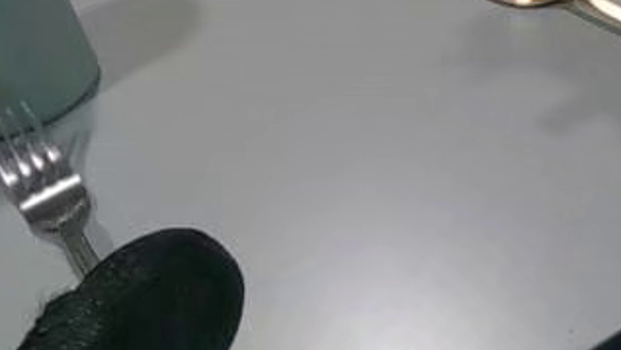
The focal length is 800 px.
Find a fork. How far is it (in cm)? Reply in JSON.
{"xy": [34, 171], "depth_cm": 32.4}
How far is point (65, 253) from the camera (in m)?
0.297
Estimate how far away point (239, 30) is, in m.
0.390
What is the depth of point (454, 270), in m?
0.265
